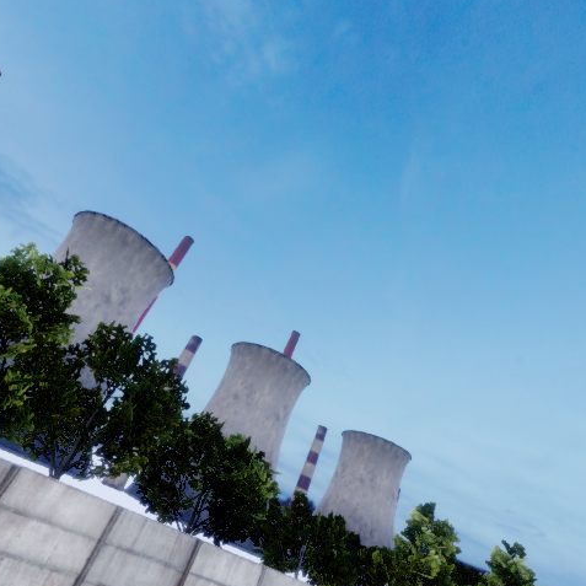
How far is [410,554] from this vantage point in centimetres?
2476

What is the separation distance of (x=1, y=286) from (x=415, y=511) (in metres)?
27.1

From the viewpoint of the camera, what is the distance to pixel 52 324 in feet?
44.7

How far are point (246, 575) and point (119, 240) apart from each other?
76706mm

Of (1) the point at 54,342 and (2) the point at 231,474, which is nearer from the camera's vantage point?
(1) the point at 54,342

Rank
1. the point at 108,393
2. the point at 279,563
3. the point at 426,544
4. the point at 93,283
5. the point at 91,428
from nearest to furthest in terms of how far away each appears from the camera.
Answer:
the point at 108,393, the point at 91,428, the point at 279,563, the point at 426,544, the point at 93,283

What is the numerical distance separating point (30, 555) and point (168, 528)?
3.69 m

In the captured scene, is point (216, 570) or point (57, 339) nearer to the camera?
point (216, 570)

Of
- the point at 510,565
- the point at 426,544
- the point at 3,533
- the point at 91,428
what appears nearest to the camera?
the point at 3,533

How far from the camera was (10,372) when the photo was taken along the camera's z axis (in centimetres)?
1276

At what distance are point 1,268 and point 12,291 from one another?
0.87m

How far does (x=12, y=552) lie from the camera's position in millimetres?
9219

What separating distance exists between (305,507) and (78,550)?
44.9 feet

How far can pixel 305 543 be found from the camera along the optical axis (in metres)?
22.2

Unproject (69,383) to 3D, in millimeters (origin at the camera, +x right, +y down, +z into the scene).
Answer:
(-7794, 3226, 13354)

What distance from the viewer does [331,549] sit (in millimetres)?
22645

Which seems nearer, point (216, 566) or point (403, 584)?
point (216, 566)

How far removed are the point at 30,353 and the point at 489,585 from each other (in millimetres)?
36863

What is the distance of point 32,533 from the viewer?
376 inches

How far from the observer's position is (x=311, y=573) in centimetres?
2016

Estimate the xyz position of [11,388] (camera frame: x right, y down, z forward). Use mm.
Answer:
(-9114, 3157, 12362)

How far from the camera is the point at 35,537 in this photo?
9563 millimetres

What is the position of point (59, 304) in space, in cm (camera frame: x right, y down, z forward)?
(-877, 49, 1453)
